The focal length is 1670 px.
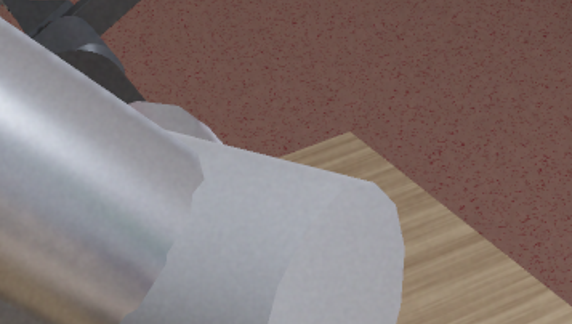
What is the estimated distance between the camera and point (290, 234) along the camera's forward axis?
0.54 meters

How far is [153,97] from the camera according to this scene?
106.26 inches

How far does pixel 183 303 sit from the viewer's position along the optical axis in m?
0.55

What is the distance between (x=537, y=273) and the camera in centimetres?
221.8

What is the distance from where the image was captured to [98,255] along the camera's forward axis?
1.790 ft

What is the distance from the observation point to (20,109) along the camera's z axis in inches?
20.79

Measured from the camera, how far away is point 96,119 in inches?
21.60

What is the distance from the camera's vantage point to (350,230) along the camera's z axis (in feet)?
1.88

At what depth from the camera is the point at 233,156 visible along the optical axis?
1.933ft
